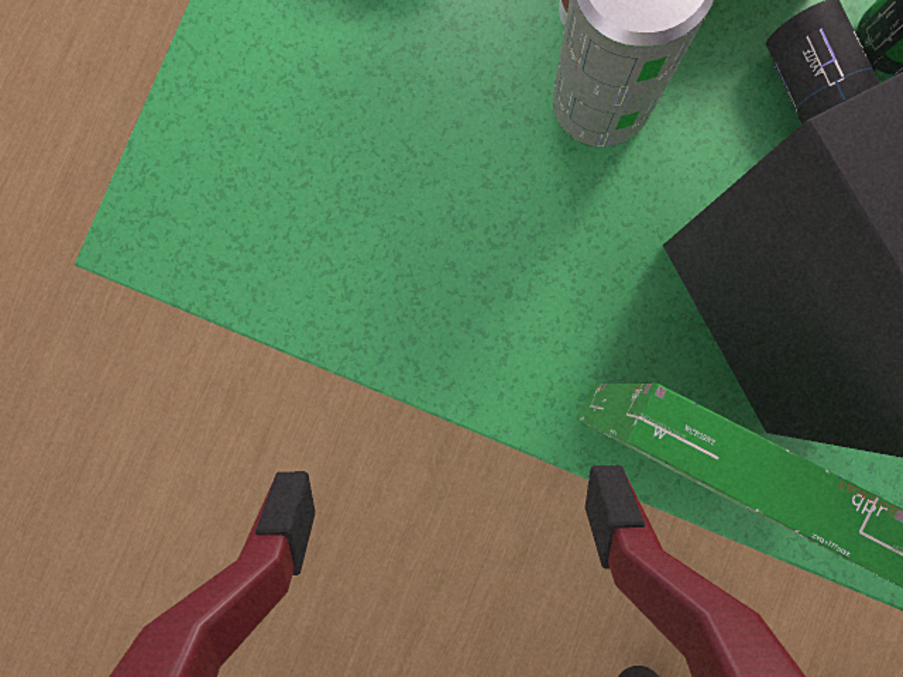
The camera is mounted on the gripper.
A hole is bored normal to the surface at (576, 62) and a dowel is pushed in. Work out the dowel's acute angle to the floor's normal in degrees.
Approx. 90°
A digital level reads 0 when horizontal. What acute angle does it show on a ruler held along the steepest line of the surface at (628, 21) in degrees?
Approx. 1°
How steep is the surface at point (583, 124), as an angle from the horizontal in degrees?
Approx. 90°
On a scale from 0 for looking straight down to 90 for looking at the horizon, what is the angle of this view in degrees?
Approx. 7°
